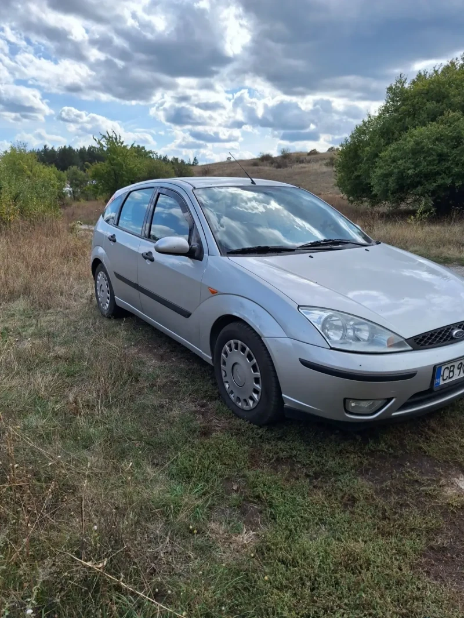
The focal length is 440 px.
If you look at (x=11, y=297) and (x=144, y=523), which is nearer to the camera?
(x=144, y=523)

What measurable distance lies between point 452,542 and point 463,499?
0.33 m

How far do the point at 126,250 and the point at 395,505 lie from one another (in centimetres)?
330

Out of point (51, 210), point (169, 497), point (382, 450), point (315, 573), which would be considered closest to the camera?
point (315, 573)

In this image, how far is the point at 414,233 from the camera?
32.2ft

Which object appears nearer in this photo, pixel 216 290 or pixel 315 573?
pixel 315 573

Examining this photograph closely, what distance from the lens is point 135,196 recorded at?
4.68 m

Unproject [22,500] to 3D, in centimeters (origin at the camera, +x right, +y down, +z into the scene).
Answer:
(-102, 93, 215)

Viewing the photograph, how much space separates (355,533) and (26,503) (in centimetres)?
158

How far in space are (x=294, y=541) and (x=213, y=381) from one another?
1787mm

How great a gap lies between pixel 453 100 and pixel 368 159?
3.80m

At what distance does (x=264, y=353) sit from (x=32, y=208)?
1003 centimetres

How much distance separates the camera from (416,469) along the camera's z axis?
8.49 ft

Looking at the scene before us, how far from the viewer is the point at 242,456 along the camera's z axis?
8.80ft

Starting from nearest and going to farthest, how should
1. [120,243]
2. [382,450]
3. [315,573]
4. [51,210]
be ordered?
[315,573] → [382,450] → [120,243] → [51,210]

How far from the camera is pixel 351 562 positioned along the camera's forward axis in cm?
195

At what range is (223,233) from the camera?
133 inches

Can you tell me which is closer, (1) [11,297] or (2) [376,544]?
(2) [376,544]

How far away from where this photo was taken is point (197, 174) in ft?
190

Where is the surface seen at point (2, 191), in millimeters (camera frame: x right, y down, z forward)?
(-6168, -3174, 11891)

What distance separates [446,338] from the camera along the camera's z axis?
262 cm

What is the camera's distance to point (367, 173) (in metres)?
19.6

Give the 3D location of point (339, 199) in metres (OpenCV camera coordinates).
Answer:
(6.66, -6.81, 27.53)
